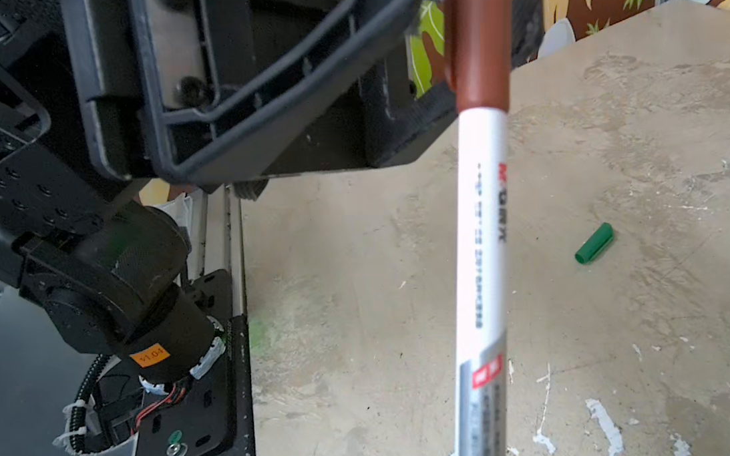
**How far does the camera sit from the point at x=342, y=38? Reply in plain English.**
Maybe 0.095 m.

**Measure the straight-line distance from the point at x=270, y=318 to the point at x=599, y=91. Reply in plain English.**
0.446 m

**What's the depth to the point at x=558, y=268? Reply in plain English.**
Somewhere near 0.351 m.

